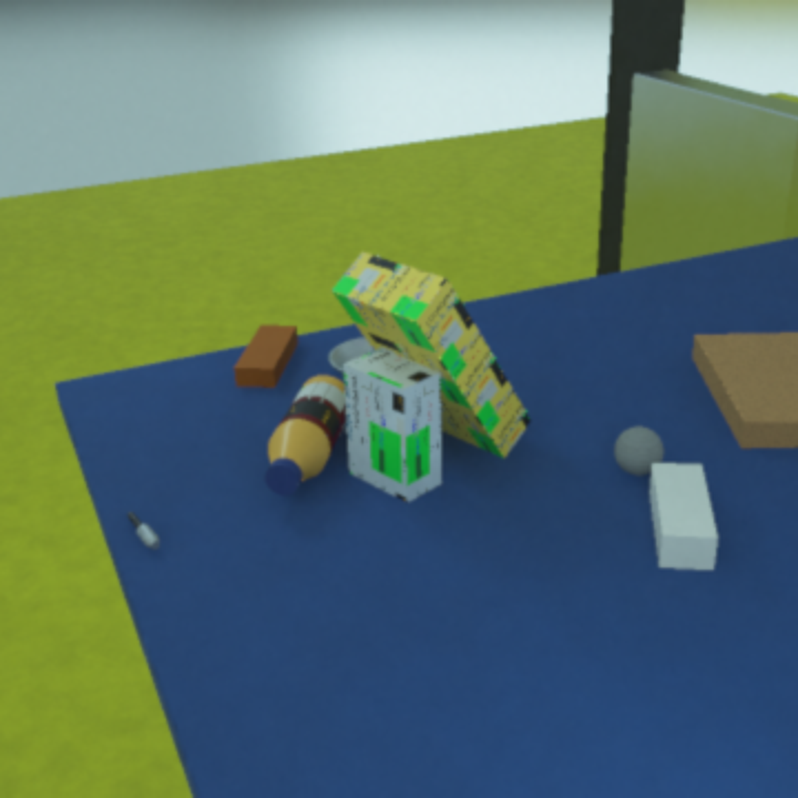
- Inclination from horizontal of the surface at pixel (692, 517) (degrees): 0 deg
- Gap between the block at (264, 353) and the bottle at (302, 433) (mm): 87mm
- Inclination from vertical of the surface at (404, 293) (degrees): 57 deg
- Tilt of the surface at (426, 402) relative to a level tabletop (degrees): 90 deg
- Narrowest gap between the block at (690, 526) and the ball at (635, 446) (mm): 14mm
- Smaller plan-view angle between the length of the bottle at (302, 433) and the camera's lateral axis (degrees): 79 deg
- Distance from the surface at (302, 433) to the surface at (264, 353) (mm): 242mm
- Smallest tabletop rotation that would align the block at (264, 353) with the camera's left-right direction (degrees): 83 deg
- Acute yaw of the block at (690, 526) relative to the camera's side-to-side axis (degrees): 82 deg
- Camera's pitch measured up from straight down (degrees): 63 deg
